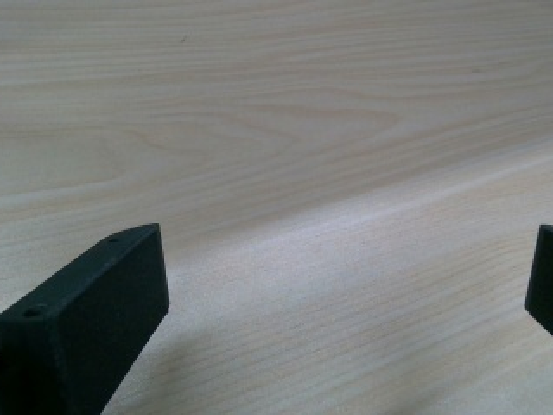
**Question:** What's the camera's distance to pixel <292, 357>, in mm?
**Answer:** 147

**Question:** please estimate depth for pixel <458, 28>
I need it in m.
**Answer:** 0.330

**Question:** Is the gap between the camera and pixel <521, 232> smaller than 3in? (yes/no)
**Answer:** No.

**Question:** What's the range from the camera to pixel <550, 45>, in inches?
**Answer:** 13.2

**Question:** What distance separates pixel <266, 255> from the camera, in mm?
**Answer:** 173

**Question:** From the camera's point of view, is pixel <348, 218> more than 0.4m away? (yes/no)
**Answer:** No.

